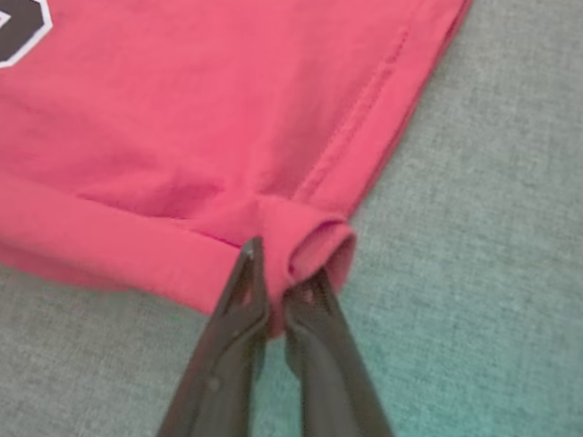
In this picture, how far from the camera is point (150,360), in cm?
12.3 centimeters
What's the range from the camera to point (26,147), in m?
0.142 meters
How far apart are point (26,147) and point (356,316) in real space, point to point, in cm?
12.0 centimeters
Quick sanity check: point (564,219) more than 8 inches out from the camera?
No
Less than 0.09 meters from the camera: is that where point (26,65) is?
No
